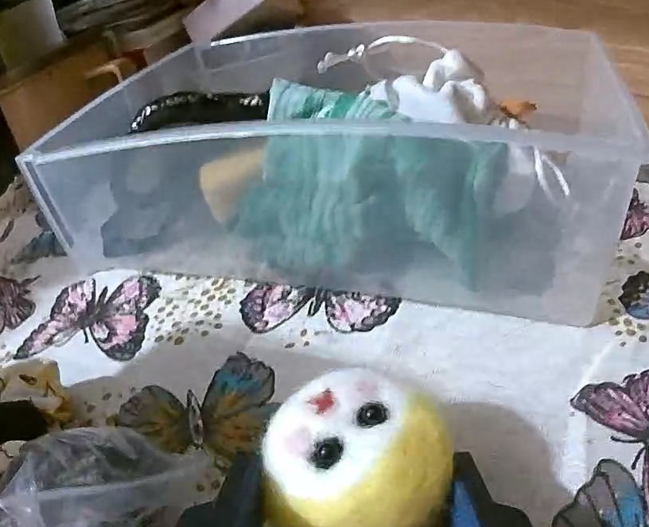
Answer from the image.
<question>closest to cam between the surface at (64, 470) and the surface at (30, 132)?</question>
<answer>The surface at (64, 470).</answer>
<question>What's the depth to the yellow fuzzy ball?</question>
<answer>About 9.5 centimeters.</answer>
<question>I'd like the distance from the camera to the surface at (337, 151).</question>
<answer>About 14.8 centimeters.</answer>
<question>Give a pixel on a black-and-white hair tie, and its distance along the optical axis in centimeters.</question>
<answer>I don't see the black-and-white hair tie anywhere in the frame.</answer>
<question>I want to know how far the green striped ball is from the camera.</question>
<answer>No green striped ball in view, so I can't say.</answer>
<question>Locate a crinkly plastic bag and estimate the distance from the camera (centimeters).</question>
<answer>(86, 497), 10.7 centimeters</answer>
